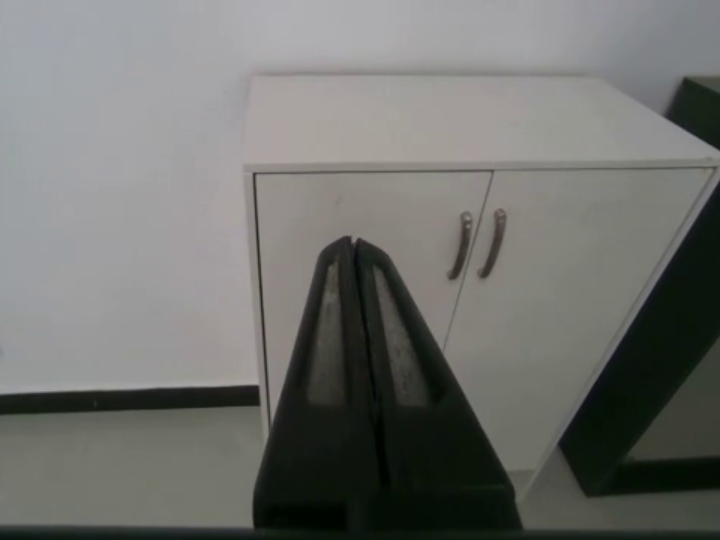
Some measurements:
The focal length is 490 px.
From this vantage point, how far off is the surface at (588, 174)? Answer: ~56.4 centimeters
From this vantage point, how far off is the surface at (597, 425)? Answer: ~104.4 centimeters
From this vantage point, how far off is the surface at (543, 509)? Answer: ~109.1 centimeters
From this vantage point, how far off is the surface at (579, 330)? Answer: ~73.3 centimeters
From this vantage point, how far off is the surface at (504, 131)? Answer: ~59.3 centimeters
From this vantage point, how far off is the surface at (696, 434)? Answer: ~101.0 centimeters
